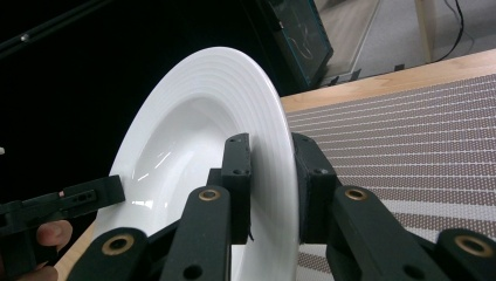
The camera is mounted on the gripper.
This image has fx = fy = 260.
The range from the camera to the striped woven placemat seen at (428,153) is 21.8 centimeters.
